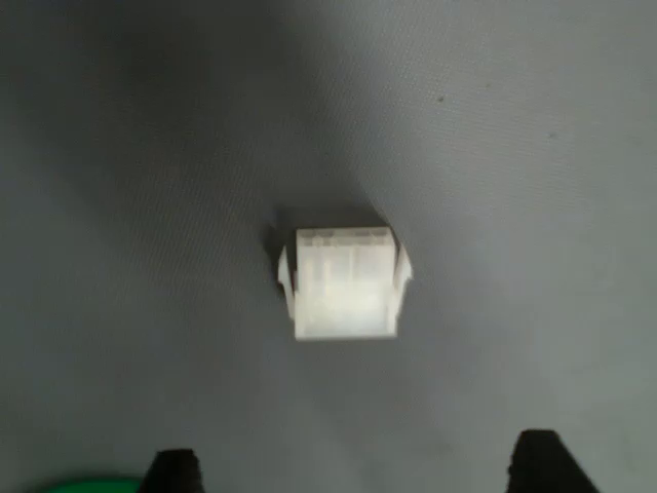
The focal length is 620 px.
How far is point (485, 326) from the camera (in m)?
0.172
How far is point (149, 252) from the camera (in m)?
0.155
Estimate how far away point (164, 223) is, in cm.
15.2
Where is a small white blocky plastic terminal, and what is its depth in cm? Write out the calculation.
Position in the image: (345, 293)
Edges: (282, 285), (407, 281)
Size in the image = sqrt((407 - 282)**2 + (285 - 281)**2) = 125 px
Physical size ~ 3.1 cm
Distance from the camera = focal length * physical size / size in the image = 620 * 3.1 / 125 = 15.4 cm
